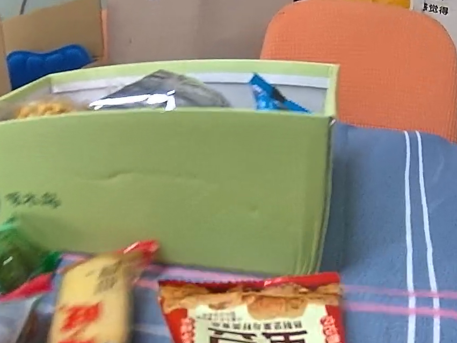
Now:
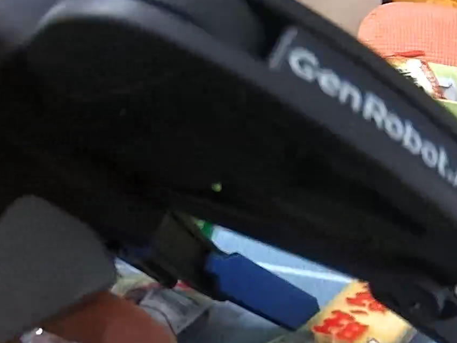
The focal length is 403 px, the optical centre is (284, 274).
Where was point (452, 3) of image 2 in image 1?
out of view
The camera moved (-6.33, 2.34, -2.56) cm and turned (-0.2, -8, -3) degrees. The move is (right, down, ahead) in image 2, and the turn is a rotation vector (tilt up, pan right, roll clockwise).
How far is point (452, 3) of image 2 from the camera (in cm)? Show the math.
Match in image 1: out of view, so can't triangulate
Depth ≈ 78.4 cm
